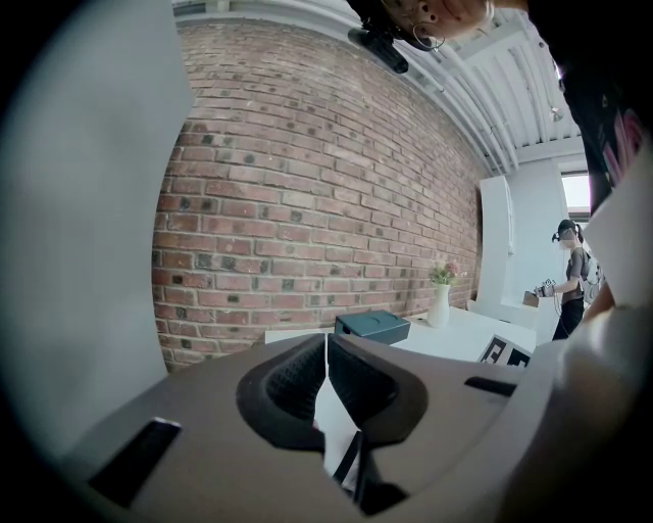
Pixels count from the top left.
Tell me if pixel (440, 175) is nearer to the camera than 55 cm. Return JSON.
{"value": false}
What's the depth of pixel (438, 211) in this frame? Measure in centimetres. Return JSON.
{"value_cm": 87.5}
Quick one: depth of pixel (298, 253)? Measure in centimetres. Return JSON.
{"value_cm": 54.1}
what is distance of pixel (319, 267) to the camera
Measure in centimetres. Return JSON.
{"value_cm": 57.7}
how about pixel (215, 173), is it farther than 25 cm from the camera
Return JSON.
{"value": true}
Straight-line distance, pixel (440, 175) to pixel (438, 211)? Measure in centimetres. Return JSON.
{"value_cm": 30.2}
